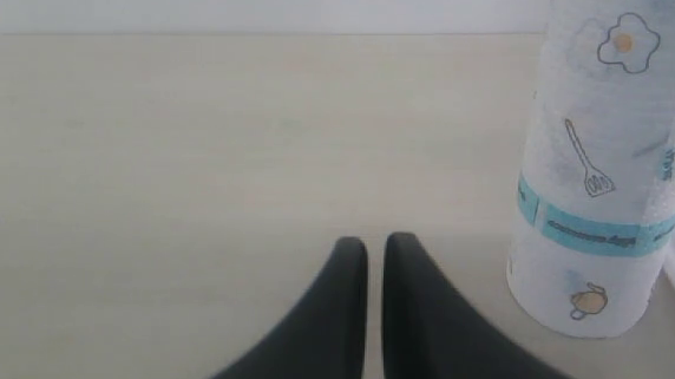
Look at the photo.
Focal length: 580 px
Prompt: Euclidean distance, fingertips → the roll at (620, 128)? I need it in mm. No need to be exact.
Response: 173mm

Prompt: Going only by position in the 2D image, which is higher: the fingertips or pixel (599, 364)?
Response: the fingertips

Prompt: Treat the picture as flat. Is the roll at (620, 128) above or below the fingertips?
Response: above

